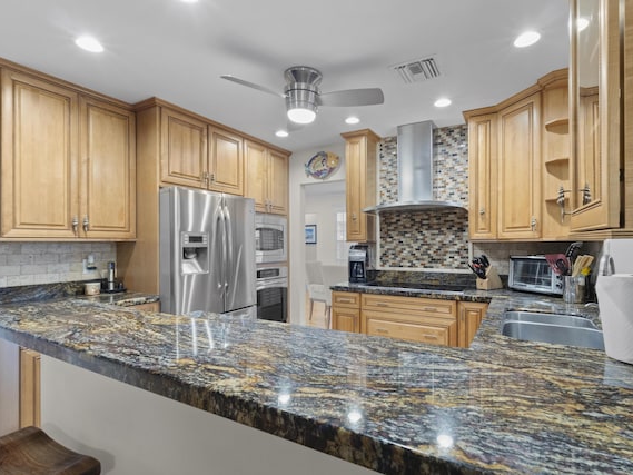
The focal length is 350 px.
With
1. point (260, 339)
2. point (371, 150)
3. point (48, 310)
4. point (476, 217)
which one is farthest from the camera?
point (371, 150)

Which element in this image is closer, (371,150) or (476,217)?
(476,217)

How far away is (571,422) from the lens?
541 millimetres

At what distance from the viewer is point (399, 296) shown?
2907mm

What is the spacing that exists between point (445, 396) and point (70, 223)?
2.72 meters

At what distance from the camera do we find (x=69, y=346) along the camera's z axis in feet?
3.20

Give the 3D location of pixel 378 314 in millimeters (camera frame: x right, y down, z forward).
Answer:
(546, 668, 3014)

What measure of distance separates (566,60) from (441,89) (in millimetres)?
754

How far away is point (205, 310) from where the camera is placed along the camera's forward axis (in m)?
2.89

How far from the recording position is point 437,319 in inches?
107

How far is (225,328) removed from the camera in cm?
115

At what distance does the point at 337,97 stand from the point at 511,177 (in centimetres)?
157

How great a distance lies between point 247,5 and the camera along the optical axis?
1649mm

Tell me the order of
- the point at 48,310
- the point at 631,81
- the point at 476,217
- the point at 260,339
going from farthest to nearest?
the point at 476,217, the point at 48,310, the point at 260,339, the point at 631,81

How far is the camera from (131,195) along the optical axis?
2871 millimetres

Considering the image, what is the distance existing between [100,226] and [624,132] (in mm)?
2979

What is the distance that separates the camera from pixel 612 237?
647 millimetres

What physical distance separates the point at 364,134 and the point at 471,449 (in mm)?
3230

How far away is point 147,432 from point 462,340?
2.26 metres

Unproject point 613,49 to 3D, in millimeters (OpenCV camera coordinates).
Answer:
(502, -318, 568)

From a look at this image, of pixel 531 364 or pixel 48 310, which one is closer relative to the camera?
pixel 531 364

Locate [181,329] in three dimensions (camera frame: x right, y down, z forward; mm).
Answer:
(-431, 297, 1141)

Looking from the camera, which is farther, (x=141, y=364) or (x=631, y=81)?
(x=141, y=364)
